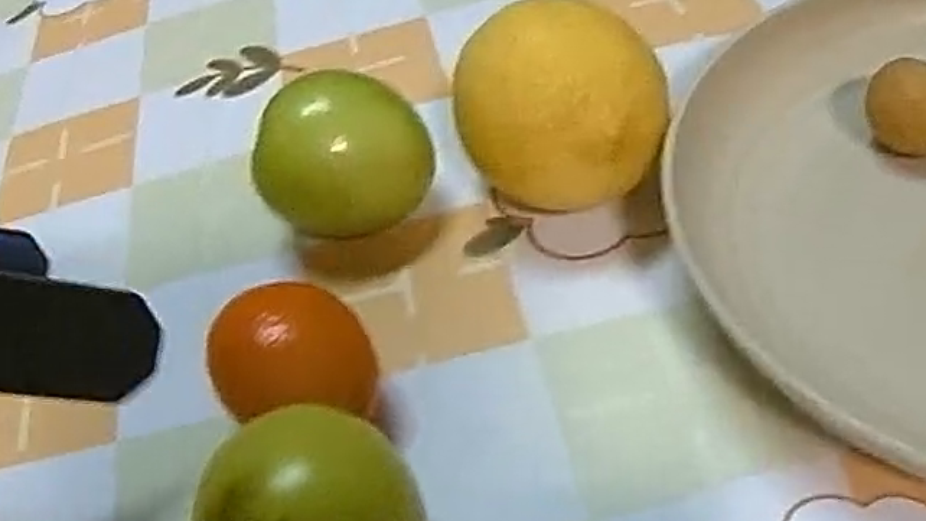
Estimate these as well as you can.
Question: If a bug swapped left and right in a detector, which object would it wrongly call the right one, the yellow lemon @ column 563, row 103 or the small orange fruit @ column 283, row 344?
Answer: The small orange fruit.

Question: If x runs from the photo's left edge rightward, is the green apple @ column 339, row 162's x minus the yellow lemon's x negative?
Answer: Yes.

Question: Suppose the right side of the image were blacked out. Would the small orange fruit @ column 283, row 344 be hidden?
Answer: No.

